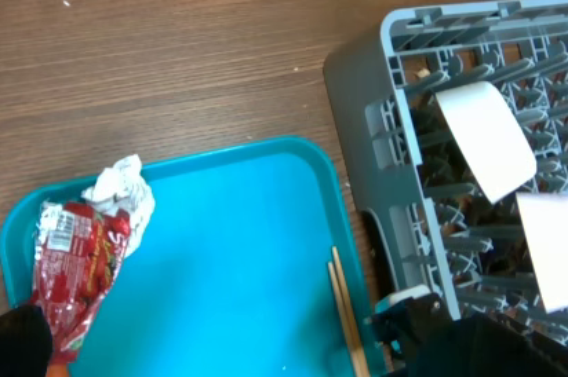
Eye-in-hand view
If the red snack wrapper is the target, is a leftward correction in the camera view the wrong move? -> No.
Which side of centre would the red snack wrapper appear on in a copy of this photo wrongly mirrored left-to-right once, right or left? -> Right.
